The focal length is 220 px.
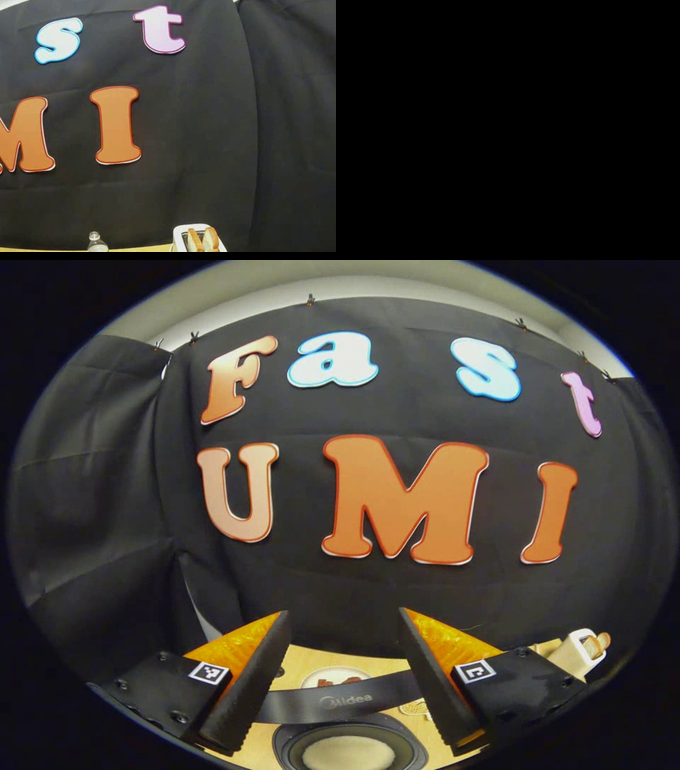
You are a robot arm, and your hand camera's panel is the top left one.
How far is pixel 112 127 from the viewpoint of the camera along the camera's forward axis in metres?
0.731

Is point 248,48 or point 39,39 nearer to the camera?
point 39,39

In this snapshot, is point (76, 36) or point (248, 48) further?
point (248, 48)

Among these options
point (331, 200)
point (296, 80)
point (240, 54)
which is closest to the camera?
point (331, 200)

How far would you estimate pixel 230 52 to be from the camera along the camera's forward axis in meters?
0.826

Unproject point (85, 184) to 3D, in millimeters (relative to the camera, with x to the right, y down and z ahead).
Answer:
(-308, 236, 708)

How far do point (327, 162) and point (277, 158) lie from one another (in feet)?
0.717

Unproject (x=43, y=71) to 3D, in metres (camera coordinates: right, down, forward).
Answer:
(-0.464, -0.270, 0.692)

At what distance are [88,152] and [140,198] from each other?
0.274m

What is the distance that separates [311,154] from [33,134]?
0.988 m

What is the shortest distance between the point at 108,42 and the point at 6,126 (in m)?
0.535

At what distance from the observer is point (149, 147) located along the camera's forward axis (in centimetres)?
75.1

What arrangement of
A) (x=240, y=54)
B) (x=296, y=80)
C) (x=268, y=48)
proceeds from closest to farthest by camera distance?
(x=296, y=80) → (x=268, y=48) → (x=240, y=54)

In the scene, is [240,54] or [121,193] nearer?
[121,193]

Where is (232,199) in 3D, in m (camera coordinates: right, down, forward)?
(0.272, 0.332, 0.796)

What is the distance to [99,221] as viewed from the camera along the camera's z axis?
709 mm

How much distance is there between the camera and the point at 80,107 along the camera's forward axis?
71.4cm

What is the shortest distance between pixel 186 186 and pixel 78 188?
41.5 centimetres

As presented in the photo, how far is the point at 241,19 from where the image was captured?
2.841 ft

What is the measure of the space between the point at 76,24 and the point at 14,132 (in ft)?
1.805

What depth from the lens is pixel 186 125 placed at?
778 mm

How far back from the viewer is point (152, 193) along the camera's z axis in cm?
74.8

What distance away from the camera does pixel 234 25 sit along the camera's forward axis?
839 mm
